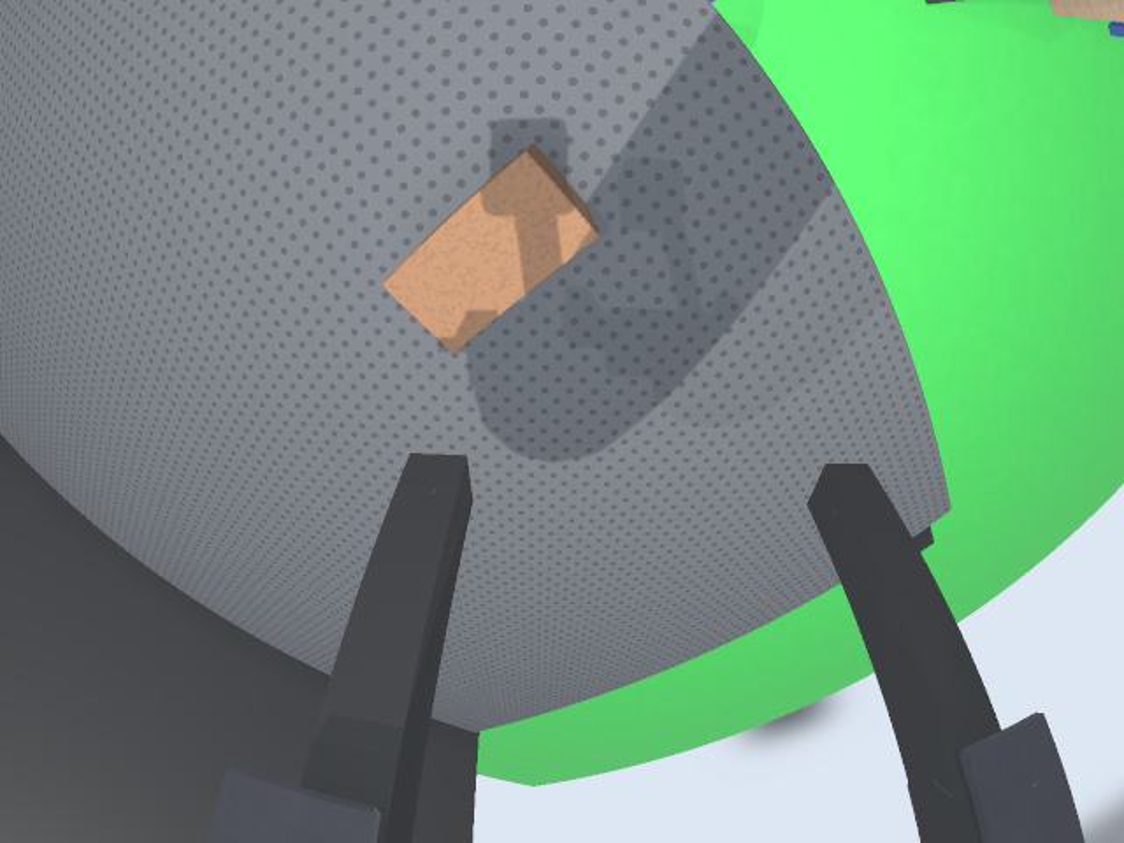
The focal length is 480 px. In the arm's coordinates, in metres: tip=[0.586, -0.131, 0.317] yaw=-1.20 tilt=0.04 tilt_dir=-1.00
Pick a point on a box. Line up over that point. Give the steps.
Box: at (494, 250)
Where the gripper would land: (585, 231)
Offset right in the image ≈ -0.050 m
Offset up in the image ≈ 0.012 m (as if seen from straight overhead; perspective puts the point's pixel below the landing spot)
Image right, in the arm's axes = (cos(yaw), sin(yaw)) = (cos(-1.20), sin(-1.20)) = (0.362, -0.932)
Image up, in the arm's axes = (-sin(yaw), cos(yaw)) = (0.932, 0.362)
Move = offset right × image right + offset up × image up = -0.050 × (0.362, -0.932) + 0.012 × (0.932, 0.362) = (-0.007, 0.051) m
Goal = tip + move = (0.586, -0.131) + (-0.007, 0.051) = (0.579, -0.080) m
Length of the move = √((-0.007)² + 0.051²) = 0.051 m
Lined up already (within 0.02 m)? 0.051 ≥ 0.02, so no
